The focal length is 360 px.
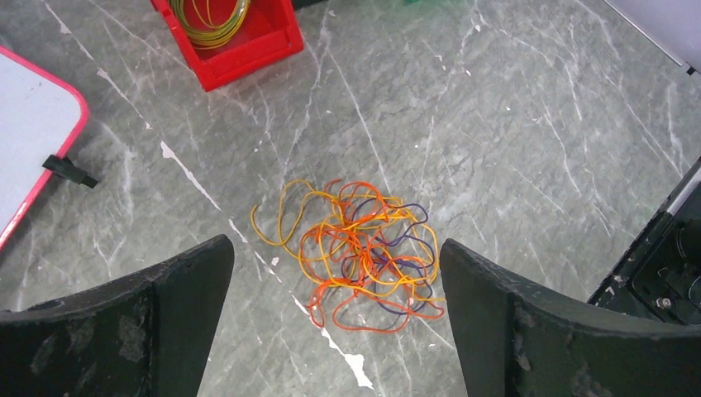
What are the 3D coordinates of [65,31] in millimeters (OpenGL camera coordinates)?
(-321, 192, -399)

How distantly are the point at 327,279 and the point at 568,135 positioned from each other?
0.346m

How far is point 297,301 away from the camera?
1.141 ft

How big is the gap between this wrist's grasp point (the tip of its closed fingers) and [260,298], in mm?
225

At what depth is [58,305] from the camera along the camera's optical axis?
0.076 metres

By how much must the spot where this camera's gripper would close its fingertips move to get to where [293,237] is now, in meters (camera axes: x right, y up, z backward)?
(-0.052, -0.020, -0.215)

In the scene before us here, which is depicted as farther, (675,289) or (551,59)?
(551,59)

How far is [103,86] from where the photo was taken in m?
0.386

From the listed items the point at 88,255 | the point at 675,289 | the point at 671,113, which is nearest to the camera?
the point at 88,255

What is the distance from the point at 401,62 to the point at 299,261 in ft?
0.894

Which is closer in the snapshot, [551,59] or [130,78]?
[130,78]

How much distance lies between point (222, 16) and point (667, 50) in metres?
0.619

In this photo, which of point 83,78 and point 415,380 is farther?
point 83,78

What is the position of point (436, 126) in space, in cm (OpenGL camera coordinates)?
(10.3, 8.8, -42.2)

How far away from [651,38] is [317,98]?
49.5cm

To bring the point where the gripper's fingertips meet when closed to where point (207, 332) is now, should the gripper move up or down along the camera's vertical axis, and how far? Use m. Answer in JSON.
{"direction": "down", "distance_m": 0.028}

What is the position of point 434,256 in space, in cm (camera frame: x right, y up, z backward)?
(8.9, -5.9, -37.6)

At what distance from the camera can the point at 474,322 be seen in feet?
0.354

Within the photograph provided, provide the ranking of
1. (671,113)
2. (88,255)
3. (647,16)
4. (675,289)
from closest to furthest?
(88,255) < (675,289) < (671,113) < (647,16)

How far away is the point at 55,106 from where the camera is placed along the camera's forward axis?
312 mm

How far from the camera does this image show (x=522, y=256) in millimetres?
388

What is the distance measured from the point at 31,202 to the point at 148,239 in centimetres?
9.8

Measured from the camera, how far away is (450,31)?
1.525 ft

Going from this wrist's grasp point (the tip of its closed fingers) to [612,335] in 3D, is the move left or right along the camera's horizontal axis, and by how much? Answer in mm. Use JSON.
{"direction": "right", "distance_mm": 45}

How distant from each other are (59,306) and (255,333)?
0.281 metres

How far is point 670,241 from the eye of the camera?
15.95 inches

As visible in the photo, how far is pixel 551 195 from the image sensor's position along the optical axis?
0.414m
